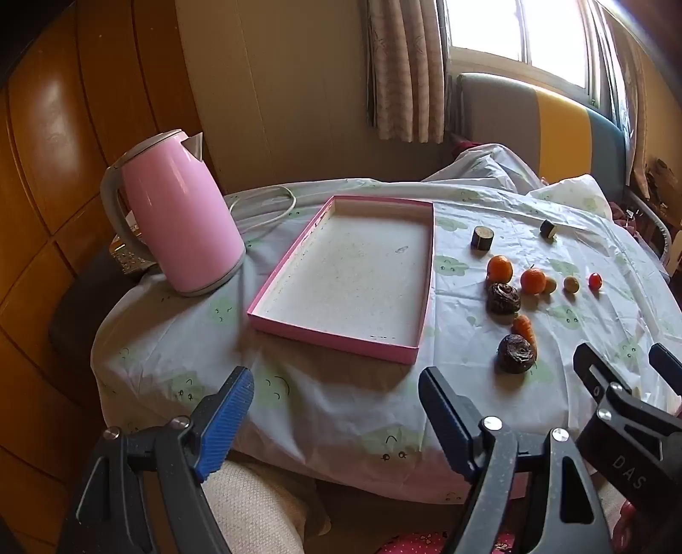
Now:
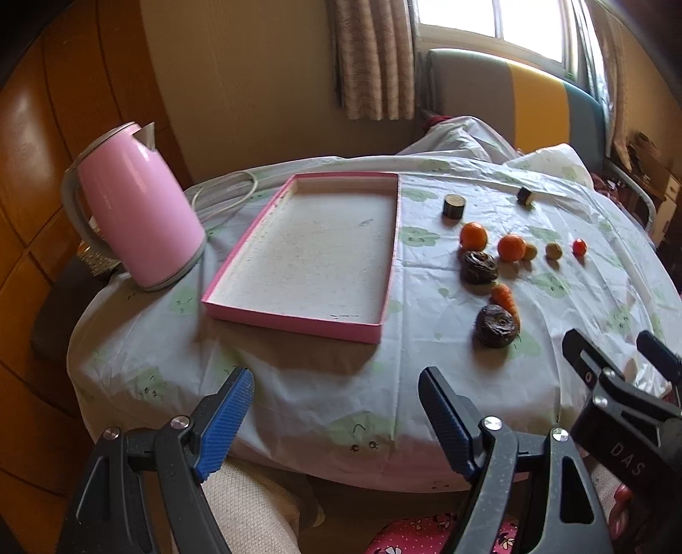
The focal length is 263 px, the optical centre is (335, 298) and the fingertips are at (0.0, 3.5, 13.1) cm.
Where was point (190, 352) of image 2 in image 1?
[230, 360]
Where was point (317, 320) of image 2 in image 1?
[357, 339]
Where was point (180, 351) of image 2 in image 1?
[220, 358]
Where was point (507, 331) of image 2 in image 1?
[526, 359]
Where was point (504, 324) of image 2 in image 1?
[524, 353]
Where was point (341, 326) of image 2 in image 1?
[380, 346]
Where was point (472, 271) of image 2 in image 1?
[497, 302]
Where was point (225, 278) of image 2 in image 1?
[268, 292]
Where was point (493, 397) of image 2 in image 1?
[510, 418]
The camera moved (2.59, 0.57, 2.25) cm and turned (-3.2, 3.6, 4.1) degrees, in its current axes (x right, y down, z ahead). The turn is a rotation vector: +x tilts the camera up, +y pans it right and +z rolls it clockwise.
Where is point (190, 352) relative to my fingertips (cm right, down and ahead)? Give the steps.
In image 1: (230, 360)
Lens distortion: too large to triangulate
Estimated depth ≈ 25.1 cm
Right of the camera ≈ -15.8 cm
Down from the camera ≈ 6.0 cm
Offset = (right, down, depth) - fingertips = (-15.8, 6.0, 25.1) - (0.0, 3.5, 13.1) = (-15.8, 2.5, 12.0) cm
Between the fingers? no
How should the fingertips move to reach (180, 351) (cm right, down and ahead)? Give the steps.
In image 1: (220, 358)
Lens distortion: too large to triangulate
Estimated depth ≈ 25.4 cm
Right of the camera ≈ -17.3 cm
Down from the camera ≈ 6.0 cm
Offset = (right, down, depth) - fingertips = (-17.3, 6.0, 25.4) - (0.0, 3.5, 13.1) = (-17.3, 2.5, 12.3) cm
Between the fingers? no
